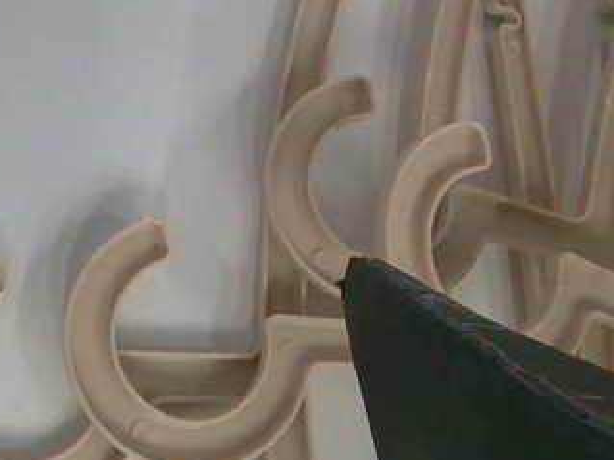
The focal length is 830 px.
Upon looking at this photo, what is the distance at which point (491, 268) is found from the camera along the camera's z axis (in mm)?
315

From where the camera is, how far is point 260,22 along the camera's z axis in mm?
307

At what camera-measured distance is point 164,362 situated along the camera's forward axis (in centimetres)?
25.8

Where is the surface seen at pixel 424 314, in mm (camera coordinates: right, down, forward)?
(15, 12, 124)

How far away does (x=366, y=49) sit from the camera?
323mm

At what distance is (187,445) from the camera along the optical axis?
25.0cm

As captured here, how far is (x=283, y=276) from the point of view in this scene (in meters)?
0.282

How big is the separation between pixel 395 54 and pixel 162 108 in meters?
0.096

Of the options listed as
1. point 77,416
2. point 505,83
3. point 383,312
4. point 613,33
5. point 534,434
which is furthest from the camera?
point 613,33

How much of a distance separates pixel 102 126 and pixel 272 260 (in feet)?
0.239

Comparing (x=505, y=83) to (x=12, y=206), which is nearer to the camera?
(x=12, y=206)

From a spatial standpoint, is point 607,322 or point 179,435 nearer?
point 179,435

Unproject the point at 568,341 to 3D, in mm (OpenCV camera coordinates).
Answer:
(77, 34, 279)

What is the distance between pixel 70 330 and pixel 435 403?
152 millimetres

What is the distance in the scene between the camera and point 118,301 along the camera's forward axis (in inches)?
9.98

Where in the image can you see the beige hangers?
[524,102]

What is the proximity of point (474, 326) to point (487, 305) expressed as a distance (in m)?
0.198

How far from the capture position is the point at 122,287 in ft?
0.833
